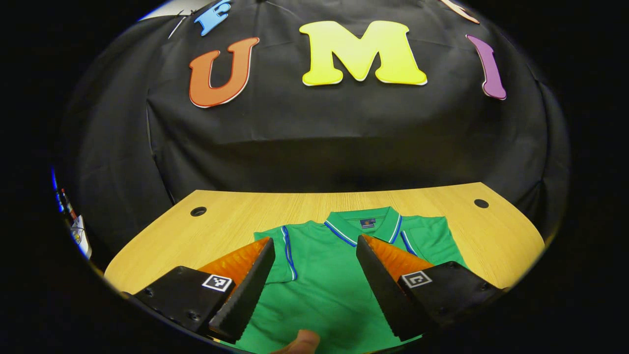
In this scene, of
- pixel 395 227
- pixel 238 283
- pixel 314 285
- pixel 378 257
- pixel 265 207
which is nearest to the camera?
pixel 238 283

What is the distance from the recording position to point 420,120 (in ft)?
1.136

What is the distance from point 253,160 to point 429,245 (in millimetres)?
518

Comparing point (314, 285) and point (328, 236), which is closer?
point (314, 285)

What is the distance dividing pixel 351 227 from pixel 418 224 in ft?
0.514

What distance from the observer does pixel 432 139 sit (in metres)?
0.366

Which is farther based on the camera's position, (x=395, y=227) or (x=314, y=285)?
(x=395, y=227)

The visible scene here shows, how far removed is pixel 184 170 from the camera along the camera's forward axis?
494 mm

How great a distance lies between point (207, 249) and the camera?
240 millimetres

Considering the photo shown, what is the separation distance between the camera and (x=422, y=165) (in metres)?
0.409

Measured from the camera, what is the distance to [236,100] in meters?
0.372

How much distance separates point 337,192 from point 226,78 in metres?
0.546

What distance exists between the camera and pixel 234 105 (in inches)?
14.95

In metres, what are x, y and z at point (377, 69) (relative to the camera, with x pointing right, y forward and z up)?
(0.169, 0.293, 0.329)

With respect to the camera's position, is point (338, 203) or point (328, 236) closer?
point (328, 236)

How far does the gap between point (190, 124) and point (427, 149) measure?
31.77 inches

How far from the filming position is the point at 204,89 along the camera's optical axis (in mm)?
350

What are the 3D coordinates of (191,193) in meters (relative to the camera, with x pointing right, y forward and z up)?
(-0.480, 0.487, -0.065)

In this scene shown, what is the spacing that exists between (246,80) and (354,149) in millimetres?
392

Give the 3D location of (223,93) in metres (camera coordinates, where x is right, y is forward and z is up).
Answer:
(-0.276, 0.358, 0.301)

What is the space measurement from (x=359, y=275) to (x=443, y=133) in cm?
49.4

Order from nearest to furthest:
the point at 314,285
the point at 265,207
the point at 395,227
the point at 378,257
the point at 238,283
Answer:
the point at 238,283 < the point at 378,257 < the point at 314,285 < the point at 395,227 < the point at 265,207

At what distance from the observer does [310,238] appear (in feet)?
0.932
